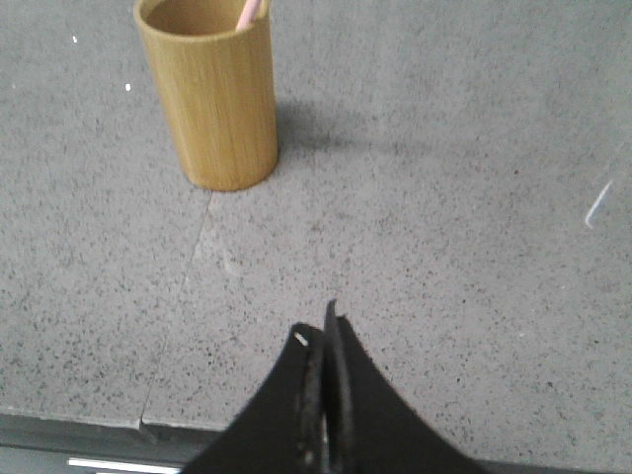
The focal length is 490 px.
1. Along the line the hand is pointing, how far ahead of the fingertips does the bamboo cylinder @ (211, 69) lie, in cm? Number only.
21
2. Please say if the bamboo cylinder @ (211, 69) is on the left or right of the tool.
left
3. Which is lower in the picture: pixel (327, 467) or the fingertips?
pixel (327, 467)
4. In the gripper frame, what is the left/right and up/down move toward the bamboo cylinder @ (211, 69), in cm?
left: 7, up: 6
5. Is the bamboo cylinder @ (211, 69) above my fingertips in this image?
yes
